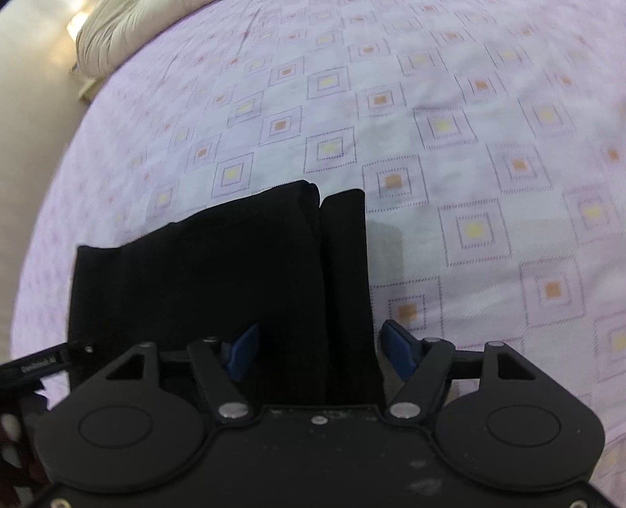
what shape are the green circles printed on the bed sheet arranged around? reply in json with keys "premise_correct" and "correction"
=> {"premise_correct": false, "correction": "the sheet is printed with squares, with small yellow and orange centres, not green circles"}
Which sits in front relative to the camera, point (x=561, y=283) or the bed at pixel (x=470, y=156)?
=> point (x=561, y=283)
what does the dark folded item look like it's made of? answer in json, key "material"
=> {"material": "fabric"}
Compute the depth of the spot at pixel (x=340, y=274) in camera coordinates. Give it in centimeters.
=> 13.1
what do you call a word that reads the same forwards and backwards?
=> a palindrome
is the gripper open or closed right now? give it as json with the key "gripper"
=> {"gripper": "open"}
